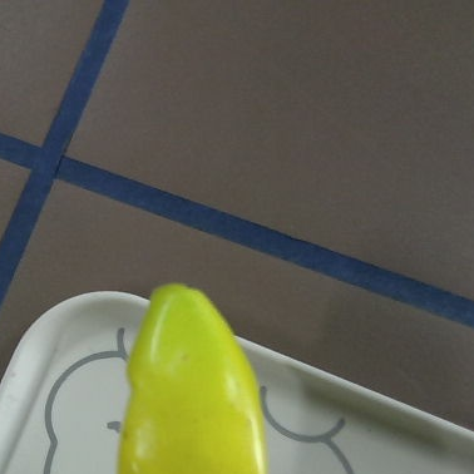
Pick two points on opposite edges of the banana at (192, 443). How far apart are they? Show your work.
Actual size ≈ 3.5 cm
Endpoints: (121, 446), (262, 441)
Size in the image = √((262 − 121)² + (446 − 441)²) = 141 px
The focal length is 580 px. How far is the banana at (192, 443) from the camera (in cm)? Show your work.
Depth = focal length × actual size ÷ size in the image = 580 × 3.5 ÷ 141 = 14.4 cm
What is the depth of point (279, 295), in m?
0.216
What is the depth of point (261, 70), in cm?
23.2
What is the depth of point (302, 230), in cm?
22.0
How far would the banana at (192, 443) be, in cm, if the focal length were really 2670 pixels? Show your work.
Depth = focal length × actual size ÷ size in the image = 2670 × 3.5 ÷ 141 = 66.3 cm
